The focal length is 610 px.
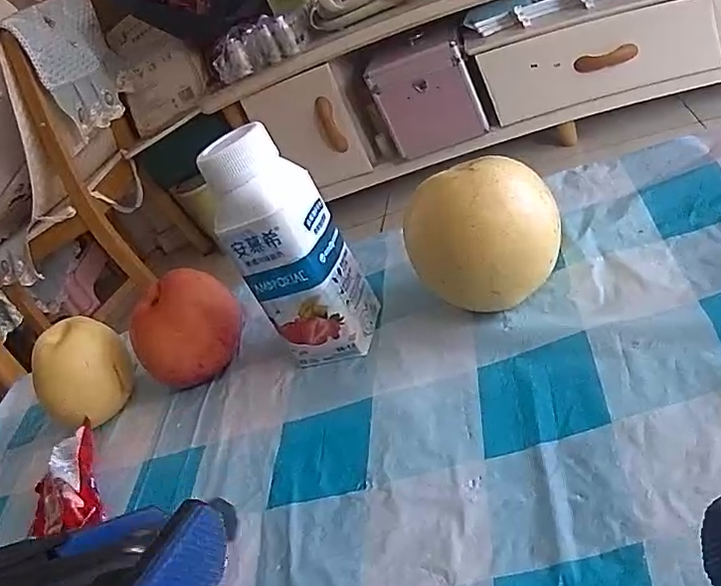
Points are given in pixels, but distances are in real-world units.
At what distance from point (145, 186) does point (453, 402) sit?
5.246 feet

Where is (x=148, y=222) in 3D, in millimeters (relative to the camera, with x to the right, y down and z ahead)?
(-693, -232, 1903)

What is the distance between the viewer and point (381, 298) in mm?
380

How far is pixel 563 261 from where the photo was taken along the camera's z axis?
32.5cm

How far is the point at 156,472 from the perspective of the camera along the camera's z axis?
0.35 metres

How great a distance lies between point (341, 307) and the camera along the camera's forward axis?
1.086 feet

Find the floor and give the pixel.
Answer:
[663,124]

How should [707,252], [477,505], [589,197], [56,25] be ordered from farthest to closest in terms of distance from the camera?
[56,25] > [589,197] > [707,252] > [477,505]

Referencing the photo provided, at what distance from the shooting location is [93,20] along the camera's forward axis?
1443 mm

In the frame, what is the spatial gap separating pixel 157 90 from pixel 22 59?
446 millimetres

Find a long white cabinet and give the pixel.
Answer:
[564, 44]

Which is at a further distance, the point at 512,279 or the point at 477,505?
the point at 512,279

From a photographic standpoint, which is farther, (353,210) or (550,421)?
(353,210)

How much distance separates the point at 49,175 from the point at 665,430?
4.903 feet

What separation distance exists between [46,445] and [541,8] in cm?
126.4

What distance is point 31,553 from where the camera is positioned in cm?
22.3

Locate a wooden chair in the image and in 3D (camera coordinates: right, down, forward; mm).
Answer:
(66, 173), at (-724, -293, 1351)

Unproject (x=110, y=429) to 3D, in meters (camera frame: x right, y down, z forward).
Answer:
(-0.187, 0.095, 0.418)

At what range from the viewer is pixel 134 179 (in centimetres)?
164.1

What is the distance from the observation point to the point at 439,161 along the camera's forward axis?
1.40 m
